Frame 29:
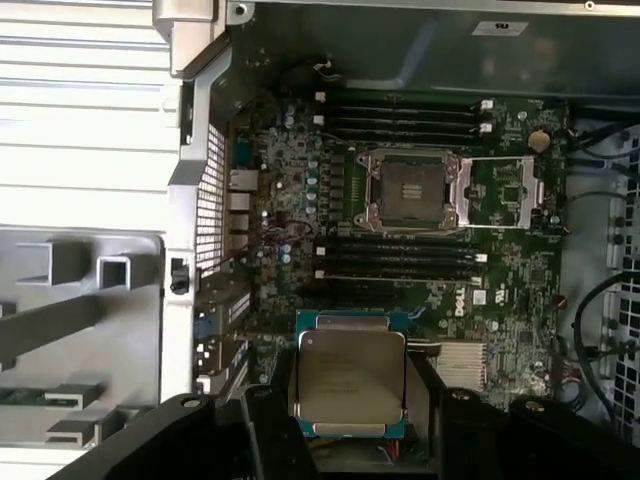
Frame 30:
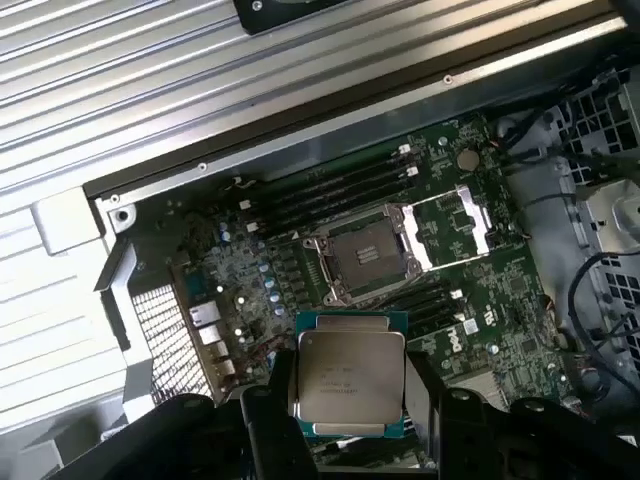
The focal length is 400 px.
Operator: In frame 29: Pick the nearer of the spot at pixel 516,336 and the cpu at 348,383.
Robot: The cpu at 348,383.
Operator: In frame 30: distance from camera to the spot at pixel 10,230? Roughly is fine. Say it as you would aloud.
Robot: Thirty-eight centimetres.
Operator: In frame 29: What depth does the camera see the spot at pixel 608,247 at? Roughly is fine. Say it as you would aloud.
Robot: Thirty-nine centimetres.
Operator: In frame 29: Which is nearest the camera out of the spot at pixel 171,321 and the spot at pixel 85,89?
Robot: The spot at pixel 171,321.
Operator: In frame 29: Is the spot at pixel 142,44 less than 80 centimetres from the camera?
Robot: Yes.
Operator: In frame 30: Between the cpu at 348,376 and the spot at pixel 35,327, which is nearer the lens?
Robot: The cpu at 348,376.
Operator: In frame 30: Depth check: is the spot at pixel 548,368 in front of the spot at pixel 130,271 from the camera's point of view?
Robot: No.
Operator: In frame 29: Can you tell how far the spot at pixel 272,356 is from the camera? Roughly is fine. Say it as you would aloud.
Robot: Thirty-seven centimetres.
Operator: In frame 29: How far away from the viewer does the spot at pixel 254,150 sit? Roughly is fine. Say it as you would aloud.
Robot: Thirty-six centimetres.
